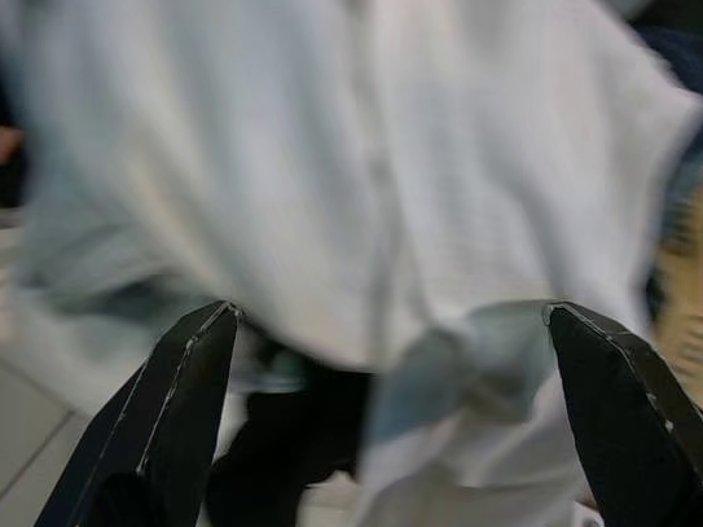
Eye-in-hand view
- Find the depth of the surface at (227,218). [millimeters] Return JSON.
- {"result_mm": 109}
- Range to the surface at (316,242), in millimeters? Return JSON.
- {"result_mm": 110}
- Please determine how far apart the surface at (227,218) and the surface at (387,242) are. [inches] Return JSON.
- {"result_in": 1.3}
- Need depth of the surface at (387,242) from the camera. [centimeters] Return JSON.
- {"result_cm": 11.3}
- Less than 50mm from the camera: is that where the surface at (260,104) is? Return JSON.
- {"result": false}
